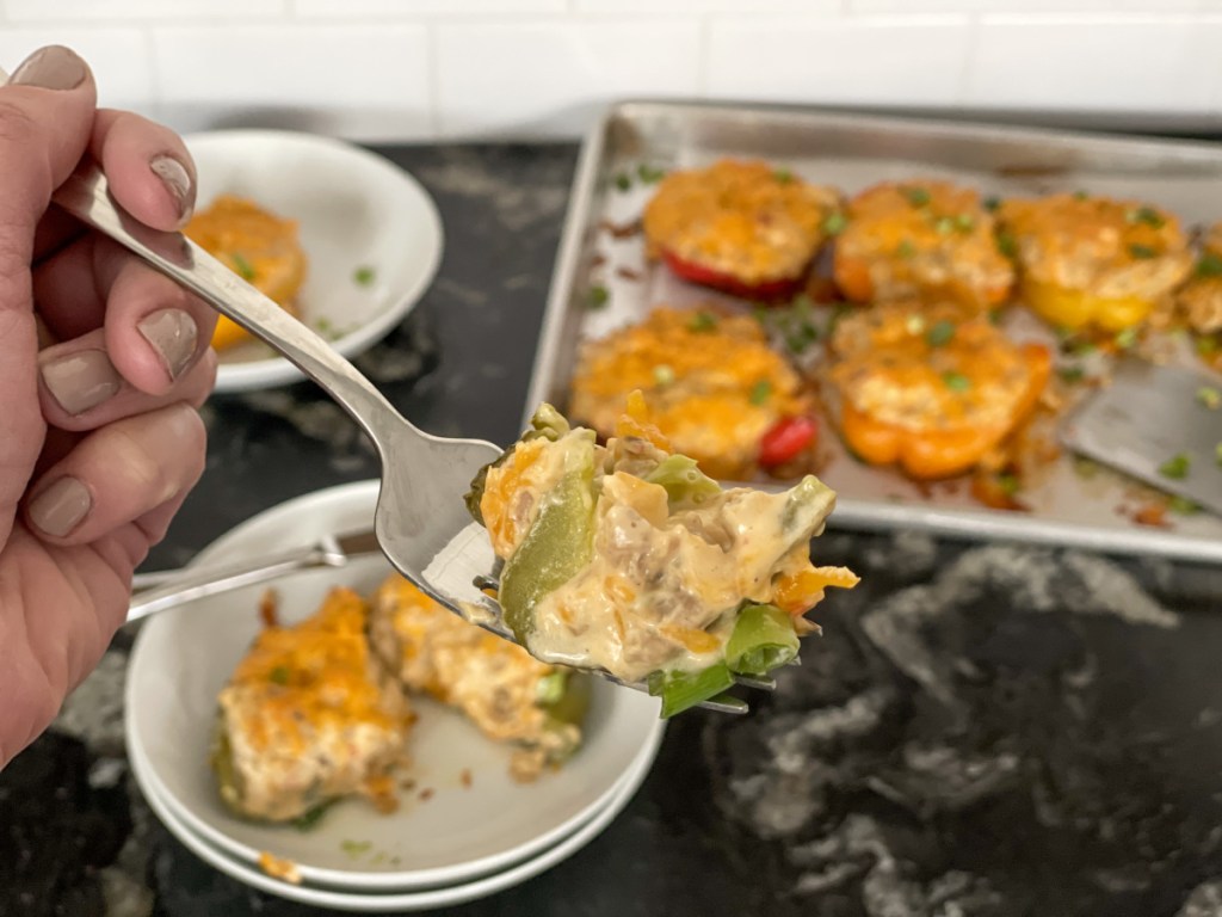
Q: How far away does the orange bell pepper at pixel 940,442 sit from the point where this was shot (centimeters)? A rough figure will do.
A: 77
Q: Does the white ceramic plate at pixel 436,743 sit beyond the 100 cm mark from the camera? (Y/N)
A: N
Q: Camera distance of the spot at pixel 1189,36 (centimeters)? A rough figure will do.
A: 94
Q: camera to the spot at pixel 985,245 longer than camera to the spot at pixel 1036,665? (Y/N)
A: Y
Q: What distance separates the spot at pixel 977,703 from the camera (centimeters)? A rough figure will do.
A: 69
Q: Judging from the image, how far is the white ceramic plate at pixel 436,743 from the orange bell pepper at pixel 940,442 (centimeters)? A rough figure will do.
A: 25
Q: What is the distance between the spot at pixel 985,245 and the spot at pixel 977,703, measured point to point (centimeters)? A rough figure will do.
A: 26
